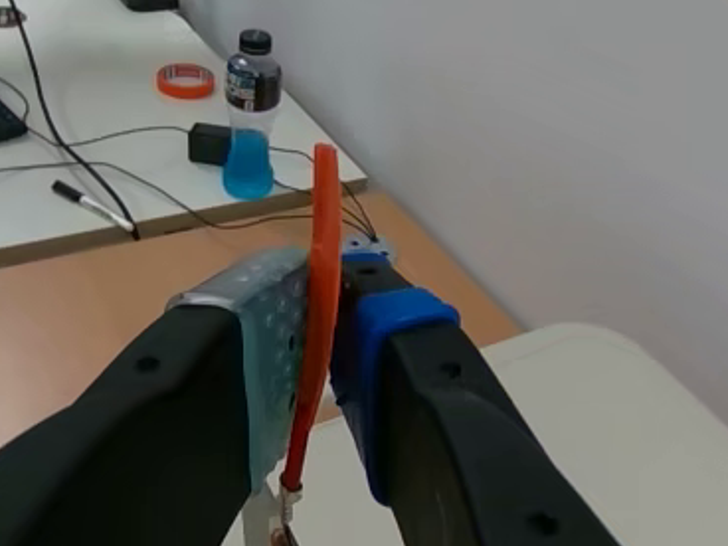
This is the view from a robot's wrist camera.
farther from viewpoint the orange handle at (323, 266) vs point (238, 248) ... point (238, 248)
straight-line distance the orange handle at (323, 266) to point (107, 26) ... 145.1 cm
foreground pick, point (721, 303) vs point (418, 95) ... point (721, 303)
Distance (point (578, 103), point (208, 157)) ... 54.0 cm
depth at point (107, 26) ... 141.8 cm
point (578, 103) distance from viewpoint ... 78.4 cm
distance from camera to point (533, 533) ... 6.5 cm
